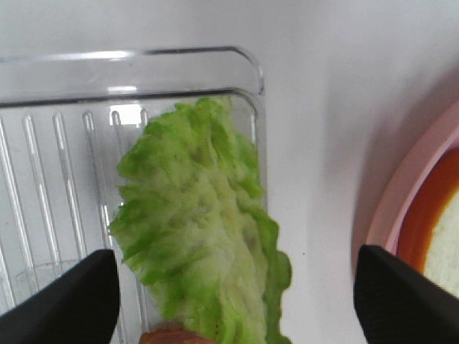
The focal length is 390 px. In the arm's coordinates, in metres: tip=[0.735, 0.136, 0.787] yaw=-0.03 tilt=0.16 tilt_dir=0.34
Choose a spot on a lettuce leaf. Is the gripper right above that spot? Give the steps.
Lettuce leaf: at (197, 229)
Spot straight below the gripper: (226, 245)
Error right in the picture ≈ -0.009 m
Error up in the picture ≈ -0.003 m
Picture right, in the arm's axes = (cos(yaw), sin(yaw)) = (cos(-0.03), sin(-0.03)) = (1.000, -0.030)
Picture up, in the arm's axes = (-sin(yaw), cos(yaw)) = (0.030, 1.000)
Move = error right × picture right + error up × picture up = -0.009 × (1.000, -0.030) + (-0.003) × (0.030, 1.000) = (-0.009, -0.003) m
Goal = tip + move = (0.735, 0.136) + (-0.009, -0.003) = (0.726, 0.133) m
Length of the move = √((-0.009)² + (-0.003)²) = 0.009 m
Lined up (within 0.02 m)? 0.009 < 0.02, so yes
